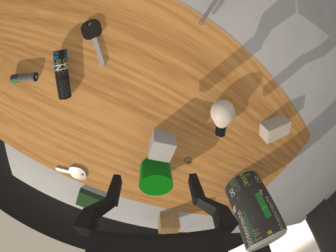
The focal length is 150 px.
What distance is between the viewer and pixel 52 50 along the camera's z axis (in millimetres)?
109

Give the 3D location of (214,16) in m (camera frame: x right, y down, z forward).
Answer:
(0.046, -0.104, 0.113)

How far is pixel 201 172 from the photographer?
0.212 metres

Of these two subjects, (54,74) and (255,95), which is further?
(255,95)

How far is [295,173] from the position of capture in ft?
0.879

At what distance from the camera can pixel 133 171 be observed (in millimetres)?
198

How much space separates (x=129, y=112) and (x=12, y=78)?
6.08 inches

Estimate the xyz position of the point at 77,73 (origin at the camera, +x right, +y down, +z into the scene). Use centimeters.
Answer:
(-9.0, -5.3, 12.7)

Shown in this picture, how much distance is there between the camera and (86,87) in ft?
0.444

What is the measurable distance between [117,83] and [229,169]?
0.198 m

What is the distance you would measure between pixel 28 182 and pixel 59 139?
0.185m

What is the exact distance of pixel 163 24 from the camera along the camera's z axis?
0.115 metres

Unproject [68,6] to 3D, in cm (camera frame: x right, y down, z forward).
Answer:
(-9.1, -11.7, 9.0)

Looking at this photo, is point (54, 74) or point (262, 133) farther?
point (262, 133)

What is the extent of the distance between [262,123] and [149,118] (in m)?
0.144

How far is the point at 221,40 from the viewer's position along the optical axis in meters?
0.125

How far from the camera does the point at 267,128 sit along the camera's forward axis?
0.164m

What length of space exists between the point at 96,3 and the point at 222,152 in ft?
0.735

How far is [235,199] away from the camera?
19.7cm

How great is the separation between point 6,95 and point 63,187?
0.610 feet
